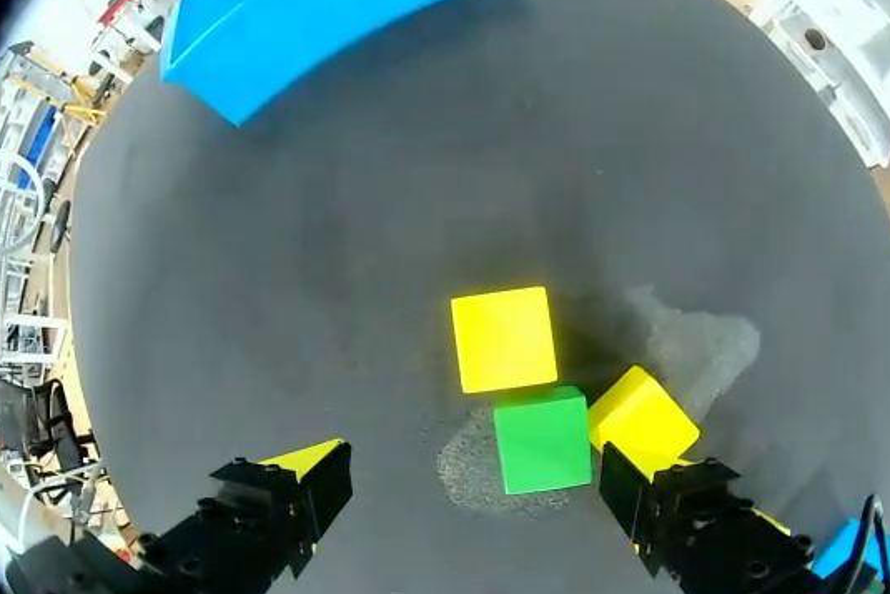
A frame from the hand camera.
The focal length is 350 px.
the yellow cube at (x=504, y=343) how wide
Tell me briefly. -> Probably around 2.9 centimetres.
